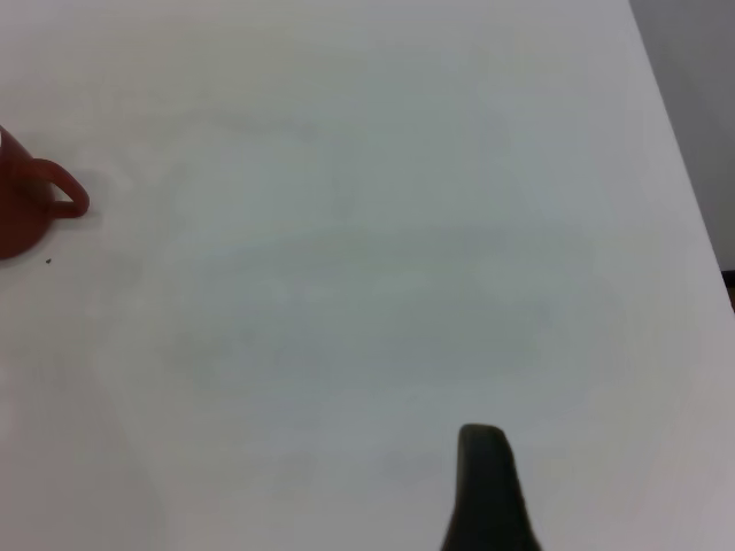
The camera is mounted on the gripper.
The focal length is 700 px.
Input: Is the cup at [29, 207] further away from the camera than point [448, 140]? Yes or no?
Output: no
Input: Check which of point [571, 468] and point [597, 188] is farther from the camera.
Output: point [597, 188]
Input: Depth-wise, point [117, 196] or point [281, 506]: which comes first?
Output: point [281, 506]
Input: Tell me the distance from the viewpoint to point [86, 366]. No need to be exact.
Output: 519 millimeters
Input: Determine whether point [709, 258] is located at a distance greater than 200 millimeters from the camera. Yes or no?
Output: yes
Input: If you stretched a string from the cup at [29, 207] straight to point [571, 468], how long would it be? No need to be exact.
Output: 437 millimeters
